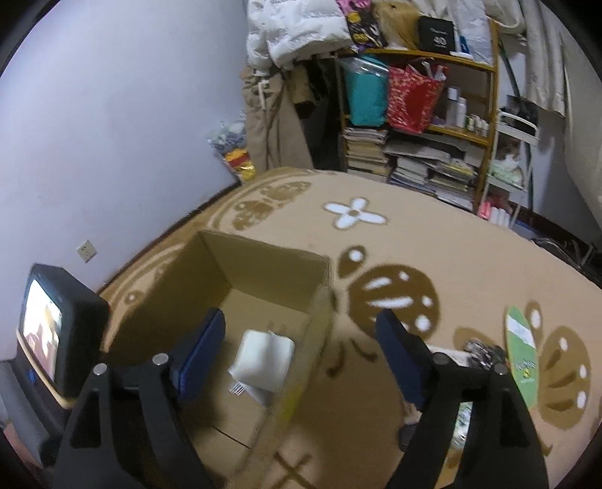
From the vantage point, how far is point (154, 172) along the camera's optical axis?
3.014 feet

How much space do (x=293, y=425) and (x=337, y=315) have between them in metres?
0.133

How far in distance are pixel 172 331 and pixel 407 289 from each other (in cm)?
27.2

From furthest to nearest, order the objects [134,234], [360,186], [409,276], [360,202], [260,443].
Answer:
[134,234] > [360,186] > [360,202] > [409,276] > [260,443]

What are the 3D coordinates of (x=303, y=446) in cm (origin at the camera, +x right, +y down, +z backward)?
(0.3, 18.5, -16.0)

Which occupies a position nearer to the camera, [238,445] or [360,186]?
[238,445]

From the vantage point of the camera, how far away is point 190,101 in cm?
88.6

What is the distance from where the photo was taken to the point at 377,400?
0.182m

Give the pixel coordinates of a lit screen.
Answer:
[49, 339]

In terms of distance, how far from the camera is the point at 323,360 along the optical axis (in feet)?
0.732

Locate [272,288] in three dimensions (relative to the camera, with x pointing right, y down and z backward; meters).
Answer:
(-0.028, 0.041, -0.246)

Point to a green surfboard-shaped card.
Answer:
(521, 357)

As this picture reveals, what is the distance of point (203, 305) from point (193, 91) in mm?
1134

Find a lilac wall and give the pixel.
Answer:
[113,113]

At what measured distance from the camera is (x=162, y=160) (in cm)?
92.4

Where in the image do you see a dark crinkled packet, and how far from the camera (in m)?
(485, 352), 0.161 m

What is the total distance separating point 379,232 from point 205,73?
46.62 inches

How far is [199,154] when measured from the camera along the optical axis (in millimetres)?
1061

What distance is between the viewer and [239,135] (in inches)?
41.02

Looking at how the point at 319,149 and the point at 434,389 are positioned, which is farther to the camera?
the point at 319,149

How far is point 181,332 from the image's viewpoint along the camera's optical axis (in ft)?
0.711
